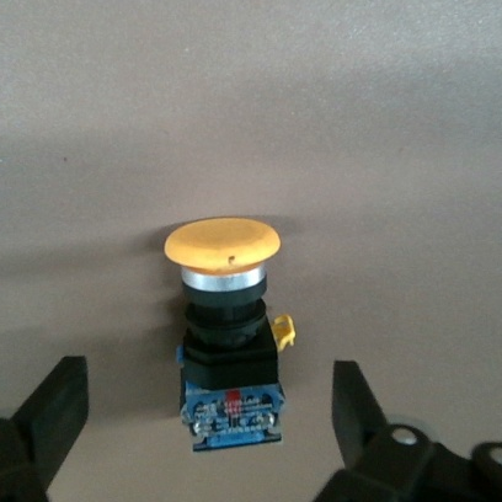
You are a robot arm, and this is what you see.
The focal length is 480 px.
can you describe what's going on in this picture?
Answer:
a yellow mushroom-style push button with a black body and a blue block at its end is lying on a plain greyish surface. two black gripper fingers come in from the bottom left and bottom right, and they aren't holding anything. there's nothing else around except some soft shadows.
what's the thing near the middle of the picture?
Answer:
it's a push button switch with a wide rounded yellow cap.
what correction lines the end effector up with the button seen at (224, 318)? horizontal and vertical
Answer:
right 0.2 in, up 1.1 in
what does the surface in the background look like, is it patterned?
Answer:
plain, with a fine speckled grain
